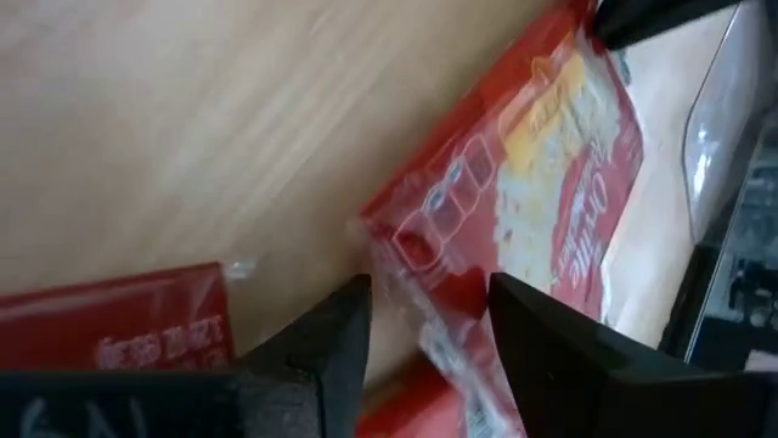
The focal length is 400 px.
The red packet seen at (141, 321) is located 0.068 m from the end effector's fingertips.
